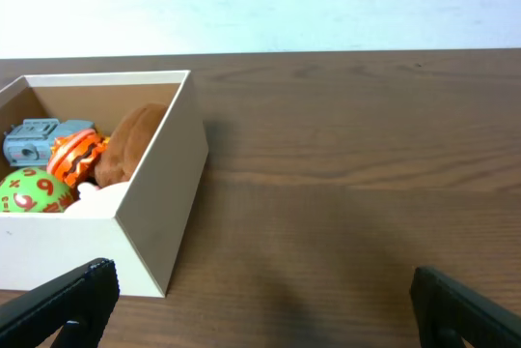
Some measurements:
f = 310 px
(1) Can you estimate how wide the orange spoked round toy at (78,149) actually is, in cm? Format: JSON
Solution: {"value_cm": 4.0}
(2) Tell me the distance between the camera and the orange spoked round toy at (78,149). Report lengths in cm. Format: JSON
Solution: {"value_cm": 27.0}
(3) How far into the scene is the ball at (29,192), counting from the camera, in cm? Format: JSON
Solution: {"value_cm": 26.5}
